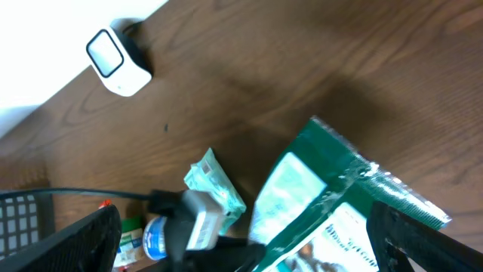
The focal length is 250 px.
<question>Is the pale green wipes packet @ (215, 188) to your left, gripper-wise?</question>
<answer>yes</answer>
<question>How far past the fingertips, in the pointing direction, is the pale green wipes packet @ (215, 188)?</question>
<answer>About 27.5 centimetres, forward only.</answer>
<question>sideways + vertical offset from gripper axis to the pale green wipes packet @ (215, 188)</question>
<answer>It's 4.3 centimetres to the left and 18.9 centimetres down.</answer>
